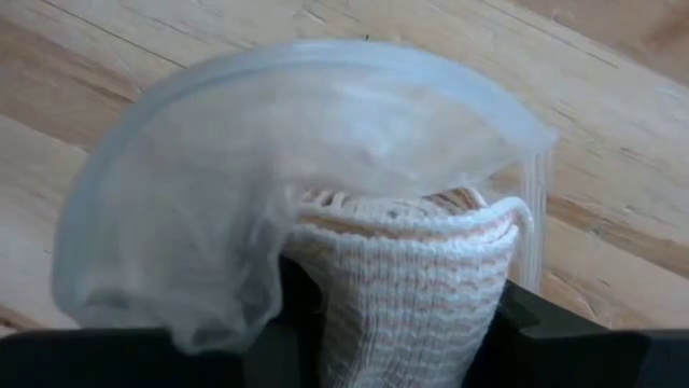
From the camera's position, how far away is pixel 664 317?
0.092 metres

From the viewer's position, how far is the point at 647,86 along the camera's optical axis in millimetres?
73

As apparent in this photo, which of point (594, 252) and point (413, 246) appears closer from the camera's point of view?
point (413, 246)

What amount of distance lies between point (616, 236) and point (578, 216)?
0.037ft

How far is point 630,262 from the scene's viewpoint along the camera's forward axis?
87 mm

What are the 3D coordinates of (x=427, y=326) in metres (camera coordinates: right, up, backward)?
(0.014, -0.024, -0.063)

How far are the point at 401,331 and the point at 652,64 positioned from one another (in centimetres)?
7.5

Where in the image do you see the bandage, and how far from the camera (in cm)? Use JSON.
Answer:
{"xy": [415, 282], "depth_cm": 6.3}

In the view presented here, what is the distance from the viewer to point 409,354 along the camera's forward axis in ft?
0.212

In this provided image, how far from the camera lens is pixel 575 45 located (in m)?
0.074

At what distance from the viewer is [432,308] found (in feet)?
0.207

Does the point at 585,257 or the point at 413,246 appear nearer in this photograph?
the point at 413,246

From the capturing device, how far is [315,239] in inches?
2.58

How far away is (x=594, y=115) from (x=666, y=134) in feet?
0.053

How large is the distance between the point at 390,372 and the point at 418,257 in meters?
0.023

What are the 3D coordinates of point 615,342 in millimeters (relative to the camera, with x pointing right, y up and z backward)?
(30, -16, -38)

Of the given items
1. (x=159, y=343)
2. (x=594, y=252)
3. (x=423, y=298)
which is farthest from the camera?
(x=594, y=252)

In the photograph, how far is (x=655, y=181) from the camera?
79mm
